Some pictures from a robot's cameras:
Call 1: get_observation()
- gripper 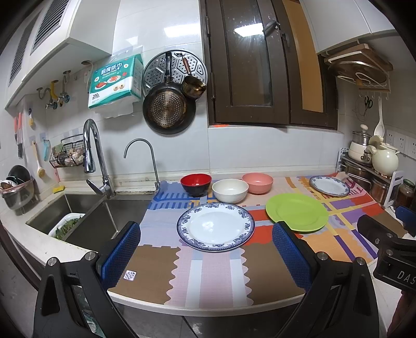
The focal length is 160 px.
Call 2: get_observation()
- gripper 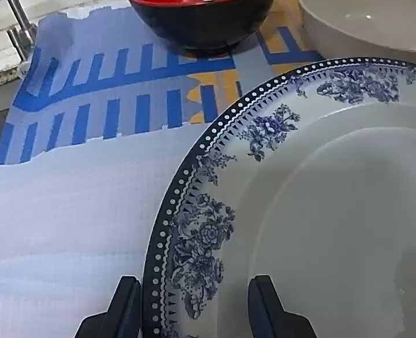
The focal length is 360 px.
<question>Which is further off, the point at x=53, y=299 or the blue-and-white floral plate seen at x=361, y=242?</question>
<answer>The point at x=53, y=299.</answer>
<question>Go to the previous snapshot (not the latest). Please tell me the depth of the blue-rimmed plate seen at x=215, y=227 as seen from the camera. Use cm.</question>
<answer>Roughly 43.9 cm.</answer>
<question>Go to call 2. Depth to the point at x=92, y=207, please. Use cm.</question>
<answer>Roughly 19.8 cm.</answer>
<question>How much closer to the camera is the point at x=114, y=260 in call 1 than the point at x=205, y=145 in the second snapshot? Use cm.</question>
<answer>7.4 cm.</answer>
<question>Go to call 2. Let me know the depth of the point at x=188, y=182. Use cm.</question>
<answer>Roughly 13.3 cm.</answer>
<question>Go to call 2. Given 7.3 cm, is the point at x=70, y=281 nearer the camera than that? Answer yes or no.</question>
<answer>No.</answer>
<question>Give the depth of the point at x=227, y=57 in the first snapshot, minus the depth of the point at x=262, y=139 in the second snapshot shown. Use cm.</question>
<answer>43.2 cm.</answer>
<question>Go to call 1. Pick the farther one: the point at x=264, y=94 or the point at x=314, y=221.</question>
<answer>The point at x=264, y=94.</answer>
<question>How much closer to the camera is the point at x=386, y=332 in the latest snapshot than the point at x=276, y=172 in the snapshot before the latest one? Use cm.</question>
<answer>59.8 cm.</answer>
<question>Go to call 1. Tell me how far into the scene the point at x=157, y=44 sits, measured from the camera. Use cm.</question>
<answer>Roughly 50.8 cm.</answer>
